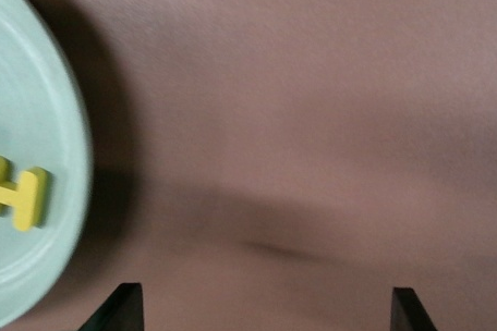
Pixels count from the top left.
hand lined up w/ the pale green plate at pixel (19, 274) to within 2 inches? Format: JSON
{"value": false}
In this picture, how far from the camera is the pale green plate at pixel (19, 274)? Use inches. Format: JSON
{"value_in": 8.4}
